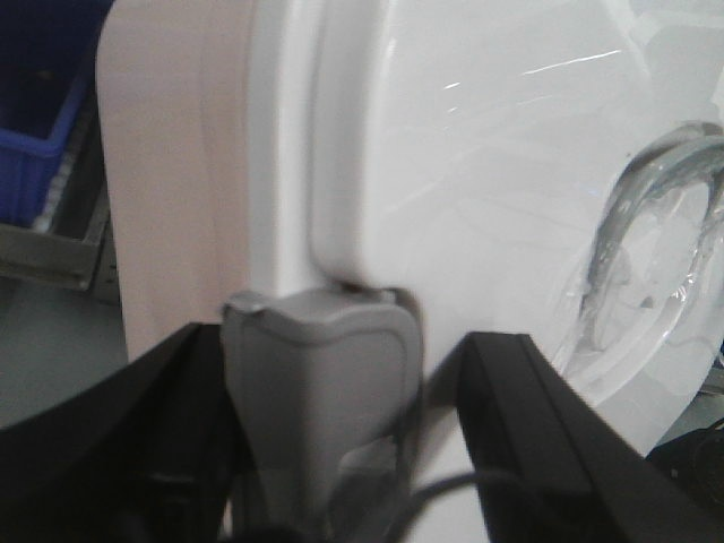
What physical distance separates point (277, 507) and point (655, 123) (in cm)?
14.5

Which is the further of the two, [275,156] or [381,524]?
[381,524]

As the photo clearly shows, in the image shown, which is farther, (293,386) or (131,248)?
(131,248)

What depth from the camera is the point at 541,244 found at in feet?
0.47

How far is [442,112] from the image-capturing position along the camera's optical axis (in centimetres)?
10.2

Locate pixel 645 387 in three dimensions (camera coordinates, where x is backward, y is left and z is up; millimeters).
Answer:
(-286, -151, -73)

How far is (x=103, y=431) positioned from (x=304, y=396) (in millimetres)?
29

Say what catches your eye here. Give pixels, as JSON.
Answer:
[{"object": "recessed clear handle", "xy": [651, 260]}]

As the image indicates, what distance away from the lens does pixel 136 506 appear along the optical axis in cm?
7.5

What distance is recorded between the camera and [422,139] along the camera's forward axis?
3.92 inches

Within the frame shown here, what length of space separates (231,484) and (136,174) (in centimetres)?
6.9

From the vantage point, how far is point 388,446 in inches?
4.14

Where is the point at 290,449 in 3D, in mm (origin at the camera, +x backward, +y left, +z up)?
(-95, 9, -35)

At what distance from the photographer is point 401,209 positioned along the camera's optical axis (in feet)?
0.33

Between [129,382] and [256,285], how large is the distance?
25mm

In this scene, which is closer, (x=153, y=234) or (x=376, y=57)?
(x=376, y=57)

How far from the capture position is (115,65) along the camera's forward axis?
125 millimetres

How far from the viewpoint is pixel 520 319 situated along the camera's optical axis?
145 mm
